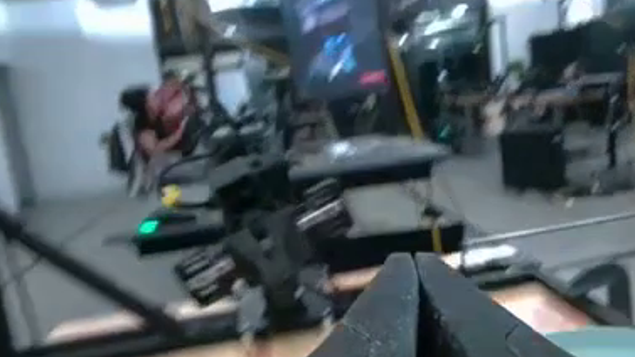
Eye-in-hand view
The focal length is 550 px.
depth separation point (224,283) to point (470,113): 481 cm
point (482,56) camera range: 525 cm
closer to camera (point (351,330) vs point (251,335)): Point (351,330)
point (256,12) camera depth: 502 cm
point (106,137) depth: 519 cm
